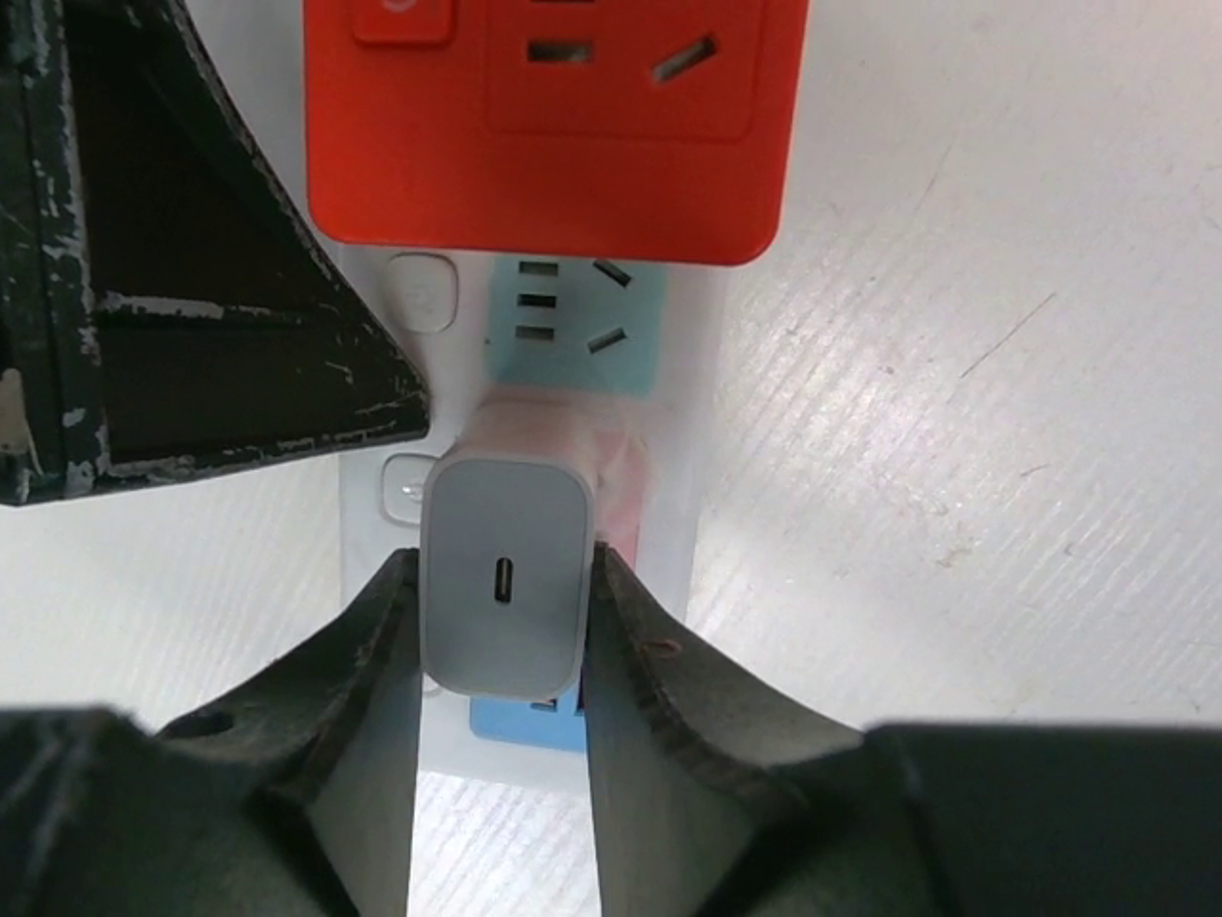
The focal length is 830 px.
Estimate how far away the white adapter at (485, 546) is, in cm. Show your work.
Actual span ≈ 2.7 cm
Edges: (421, 541), (591, 556)
Span in pixels = √((591 − 421)² + (556 − 541)²) = 171 px
Distance = focal length × actual span / span in pixels = 830 × 2.7 / 171 = 13.1 cm
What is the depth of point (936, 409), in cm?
18.1
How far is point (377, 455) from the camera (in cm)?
17.5
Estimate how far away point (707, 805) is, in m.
0.05
